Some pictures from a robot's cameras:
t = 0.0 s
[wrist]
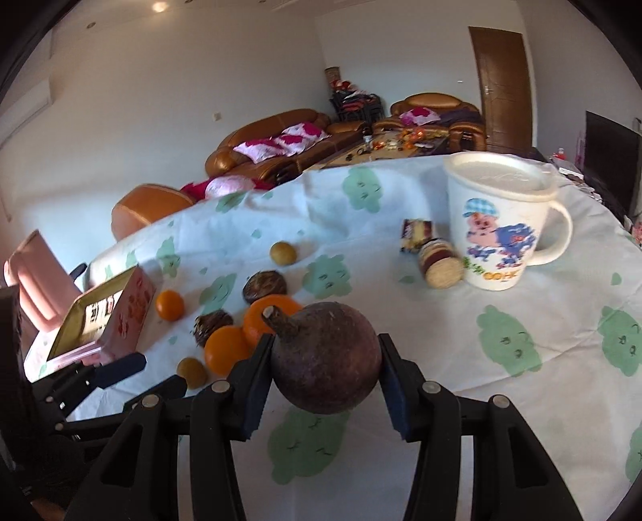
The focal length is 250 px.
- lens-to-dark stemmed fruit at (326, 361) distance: 0.087 m.
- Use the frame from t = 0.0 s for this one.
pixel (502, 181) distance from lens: 0.139 m.
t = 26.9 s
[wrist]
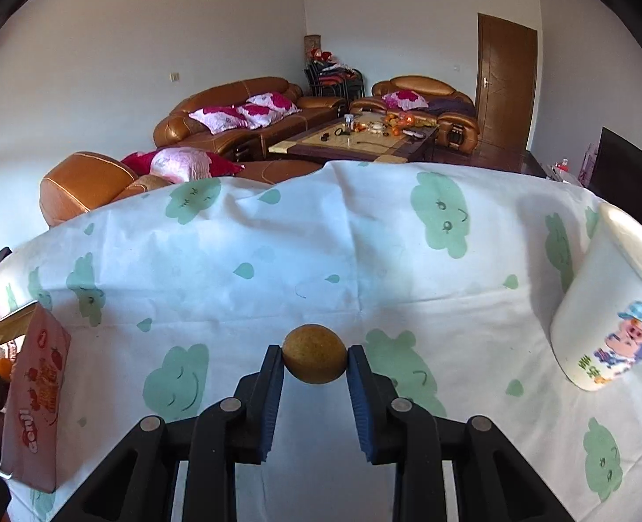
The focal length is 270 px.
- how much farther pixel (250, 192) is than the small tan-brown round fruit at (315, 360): 0.071 m.
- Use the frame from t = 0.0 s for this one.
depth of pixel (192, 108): 1.966 m.
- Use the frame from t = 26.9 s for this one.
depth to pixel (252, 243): 0.163 m.
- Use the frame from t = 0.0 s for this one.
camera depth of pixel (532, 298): 0.156 m.
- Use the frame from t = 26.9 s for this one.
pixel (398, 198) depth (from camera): 0.172 m.
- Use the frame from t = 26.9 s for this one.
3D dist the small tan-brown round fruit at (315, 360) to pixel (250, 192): 0.122 m.
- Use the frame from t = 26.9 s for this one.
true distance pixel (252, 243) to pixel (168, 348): 0.090 m.
